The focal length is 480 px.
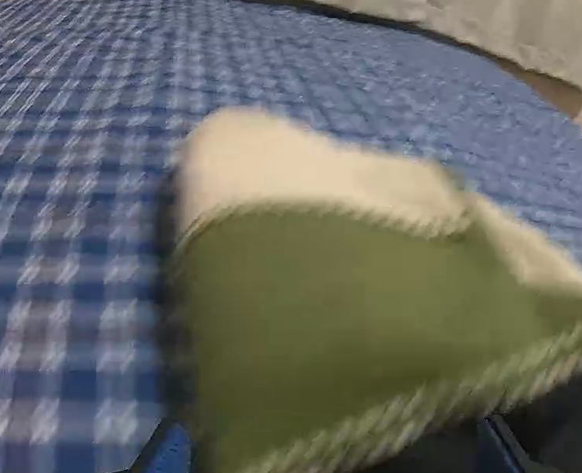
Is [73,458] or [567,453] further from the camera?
[567,453]

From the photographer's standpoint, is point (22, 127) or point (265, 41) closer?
point (22, 127)

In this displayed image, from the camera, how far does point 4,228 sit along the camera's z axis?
0.863 ft

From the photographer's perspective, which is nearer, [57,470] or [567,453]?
[57,470]

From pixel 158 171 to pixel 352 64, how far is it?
0.490m

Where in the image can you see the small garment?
[375, 342]

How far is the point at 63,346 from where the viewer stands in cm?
20.4

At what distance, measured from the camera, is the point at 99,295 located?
0.775 ft

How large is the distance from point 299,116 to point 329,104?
7.0cm

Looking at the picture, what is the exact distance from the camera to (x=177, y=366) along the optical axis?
0.693 feet

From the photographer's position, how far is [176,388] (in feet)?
0.659

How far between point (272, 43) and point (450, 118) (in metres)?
0.308

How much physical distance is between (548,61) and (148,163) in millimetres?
1332

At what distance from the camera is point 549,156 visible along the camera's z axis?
636 mm

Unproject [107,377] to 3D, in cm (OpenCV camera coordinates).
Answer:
(-8.3, 6.1, 19.7)

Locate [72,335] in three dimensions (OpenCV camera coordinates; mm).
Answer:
(-107, 45, 211)

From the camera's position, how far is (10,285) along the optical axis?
227 millimetres

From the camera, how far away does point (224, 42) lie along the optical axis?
0.680 meters
